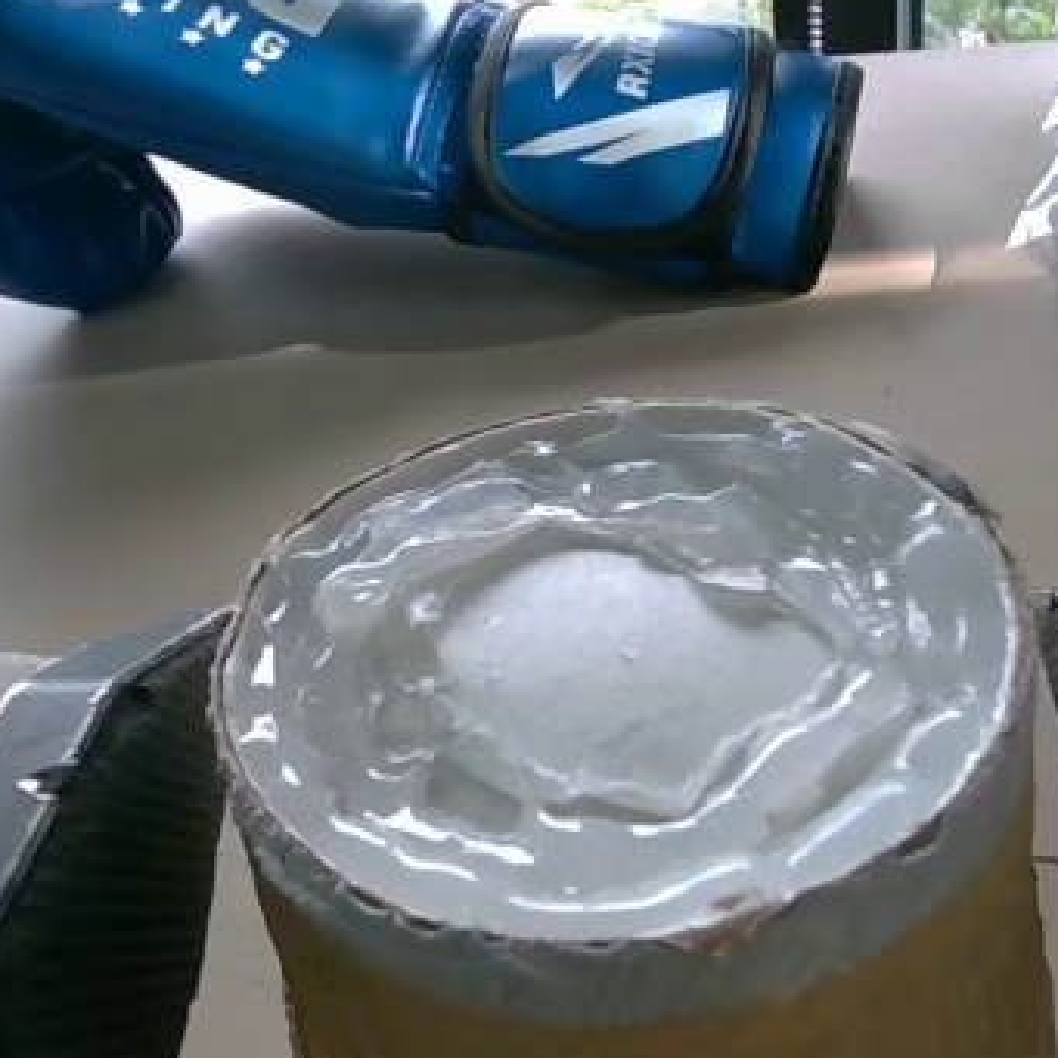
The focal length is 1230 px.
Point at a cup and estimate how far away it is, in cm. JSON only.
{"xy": [634, 820], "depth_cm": 6.9}
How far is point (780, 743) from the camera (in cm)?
7.3
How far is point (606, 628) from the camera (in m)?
0.08
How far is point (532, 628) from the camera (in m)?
0.08
